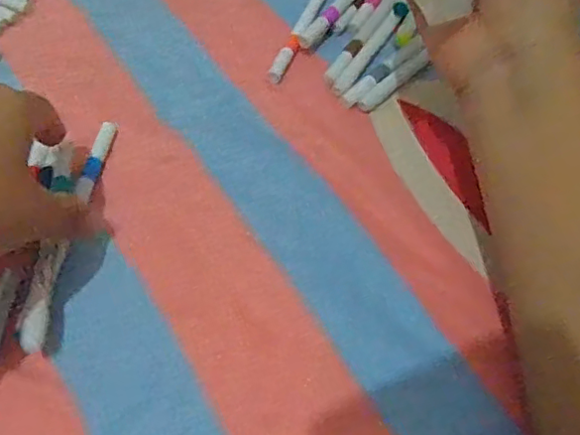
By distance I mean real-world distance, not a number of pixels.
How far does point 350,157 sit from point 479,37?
0.330ft

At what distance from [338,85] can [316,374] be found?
0.579 feet

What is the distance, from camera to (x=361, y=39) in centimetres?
37.6

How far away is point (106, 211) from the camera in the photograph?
12.10 inches

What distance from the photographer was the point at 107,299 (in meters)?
0.283

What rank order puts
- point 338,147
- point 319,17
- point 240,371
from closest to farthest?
point 240,371 < point 338,147 < point 319,17

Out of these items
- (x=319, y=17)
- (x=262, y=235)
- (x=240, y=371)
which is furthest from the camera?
(x=319, y=17)

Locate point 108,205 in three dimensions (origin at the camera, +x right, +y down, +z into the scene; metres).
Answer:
(-0.099, -0.007, 0.309)

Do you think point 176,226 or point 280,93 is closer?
point 176,226

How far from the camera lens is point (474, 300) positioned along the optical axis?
304 millimetres

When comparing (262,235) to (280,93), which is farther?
(280,93)

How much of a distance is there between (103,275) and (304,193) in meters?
0.117

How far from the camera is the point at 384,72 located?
360 mm

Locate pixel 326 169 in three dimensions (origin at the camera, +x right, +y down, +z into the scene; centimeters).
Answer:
(2.1, -2.8, 33.6)

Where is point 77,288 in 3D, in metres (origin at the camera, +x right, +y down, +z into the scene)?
(-0.106, 0.036, 0.284)

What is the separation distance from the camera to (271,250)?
0.300m

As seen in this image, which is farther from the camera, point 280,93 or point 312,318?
point 280,93

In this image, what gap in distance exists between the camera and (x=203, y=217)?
0.309m

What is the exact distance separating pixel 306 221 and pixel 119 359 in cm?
11.8

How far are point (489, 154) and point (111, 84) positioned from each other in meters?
0.233

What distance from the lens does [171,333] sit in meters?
0.276

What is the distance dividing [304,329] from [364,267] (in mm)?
46

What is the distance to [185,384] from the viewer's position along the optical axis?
0.870 ft
